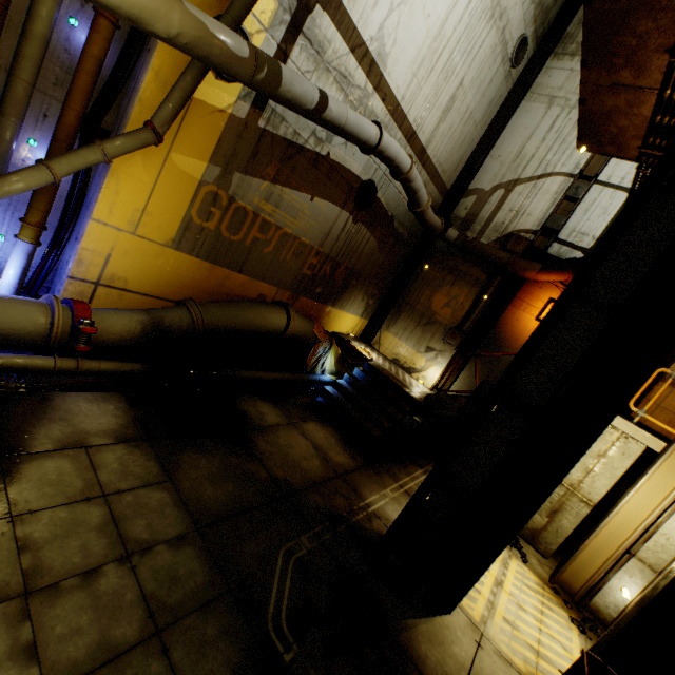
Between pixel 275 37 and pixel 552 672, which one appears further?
pixel 275 37

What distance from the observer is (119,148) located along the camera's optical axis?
4828mm

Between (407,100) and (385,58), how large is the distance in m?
1.30

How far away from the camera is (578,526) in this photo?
354 inches

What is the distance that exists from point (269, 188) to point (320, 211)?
64.7 inches

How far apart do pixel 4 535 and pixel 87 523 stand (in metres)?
0.59

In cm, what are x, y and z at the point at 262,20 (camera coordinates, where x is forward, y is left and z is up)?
(552, 123, 518)

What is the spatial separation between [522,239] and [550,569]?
875 cm

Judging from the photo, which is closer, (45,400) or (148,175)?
(45,400)

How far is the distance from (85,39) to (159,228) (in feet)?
8.47

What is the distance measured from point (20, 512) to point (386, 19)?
986 centimetres

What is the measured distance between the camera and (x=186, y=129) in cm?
561

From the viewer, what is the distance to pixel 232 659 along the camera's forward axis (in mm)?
2961

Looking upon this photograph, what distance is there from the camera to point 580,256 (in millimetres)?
9766

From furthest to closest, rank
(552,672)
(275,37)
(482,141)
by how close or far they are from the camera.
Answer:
(482,141) > (275,37) > (552,672)

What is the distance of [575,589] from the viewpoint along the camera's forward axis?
22.4ft

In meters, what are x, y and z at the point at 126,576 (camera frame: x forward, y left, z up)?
(3.09, 1.94, -2.19)

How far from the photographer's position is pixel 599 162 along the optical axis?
977 cm

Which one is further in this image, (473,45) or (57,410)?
(473,45)

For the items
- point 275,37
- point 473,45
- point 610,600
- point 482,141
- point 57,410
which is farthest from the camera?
point 482,141

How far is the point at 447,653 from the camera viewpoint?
4172 mm

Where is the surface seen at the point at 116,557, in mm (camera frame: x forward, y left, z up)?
(3186, 2086, -2076)

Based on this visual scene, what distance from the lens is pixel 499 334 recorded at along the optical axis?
35.0 ft
